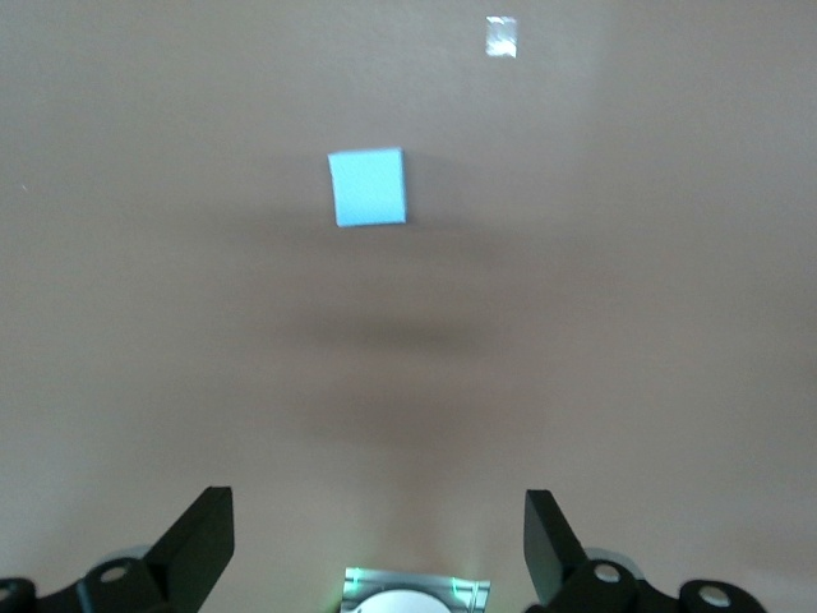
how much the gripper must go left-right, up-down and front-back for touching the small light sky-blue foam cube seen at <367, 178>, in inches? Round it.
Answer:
Left: 1 inch, up: 6 inches, forward: 11 inches
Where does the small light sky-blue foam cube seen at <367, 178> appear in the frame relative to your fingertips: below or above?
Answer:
Above
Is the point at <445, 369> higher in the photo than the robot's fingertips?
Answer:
Yes
